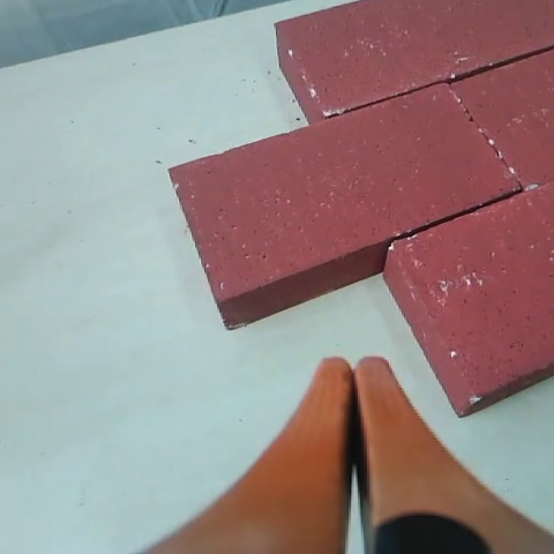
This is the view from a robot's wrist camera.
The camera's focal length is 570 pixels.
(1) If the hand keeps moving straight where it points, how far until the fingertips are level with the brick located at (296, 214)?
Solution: Roughly 0.29 meters.
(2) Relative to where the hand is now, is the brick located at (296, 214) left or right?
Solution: Left.
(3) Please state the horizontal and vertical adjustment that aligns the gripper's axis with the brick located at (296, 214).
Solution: 0.04 meters to the left; 0.05 meters down.
